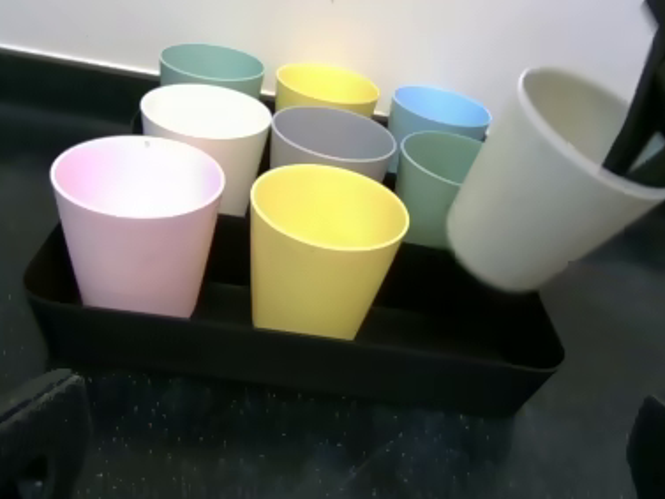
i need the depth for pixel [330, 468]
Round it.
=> ~10 in
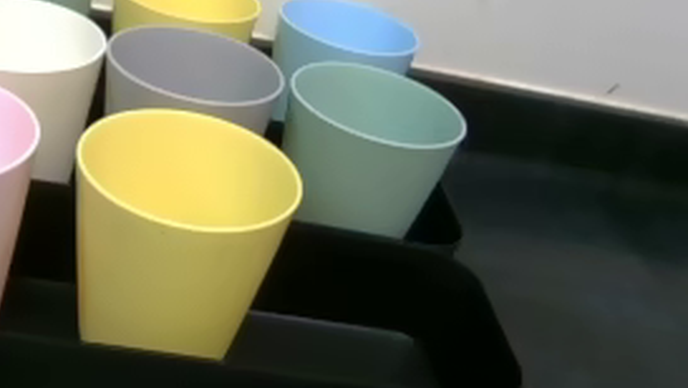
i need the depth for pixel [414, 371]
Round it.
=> ~14 in
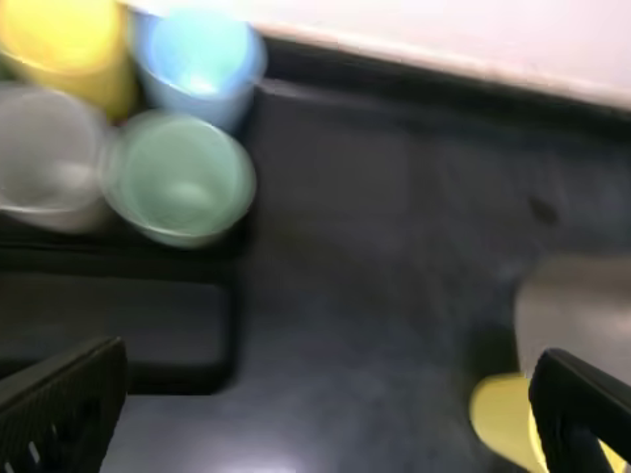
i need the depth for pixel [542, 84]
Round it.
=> ~17 in
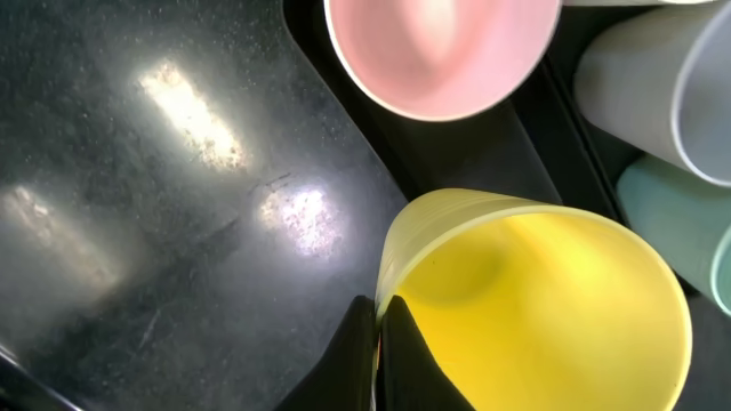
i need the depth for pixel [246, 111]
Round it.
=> ~8 in
